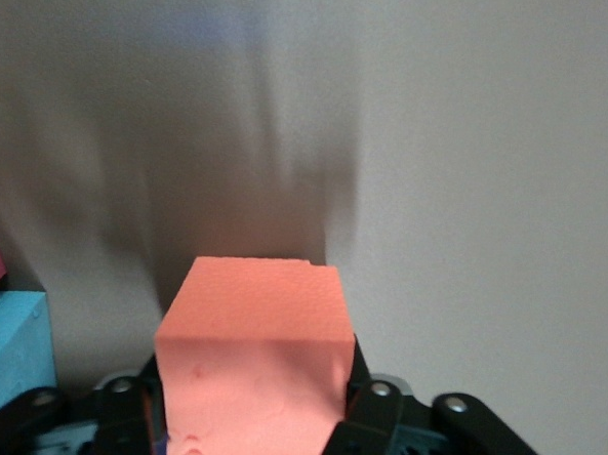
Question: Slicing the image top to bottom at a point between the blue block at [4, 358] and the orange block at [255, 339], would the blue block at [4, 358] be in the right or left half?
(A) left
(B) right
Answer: A

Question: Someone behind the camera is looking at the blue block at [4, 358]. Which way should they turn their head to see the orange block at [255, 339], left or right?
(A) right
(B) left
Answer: A

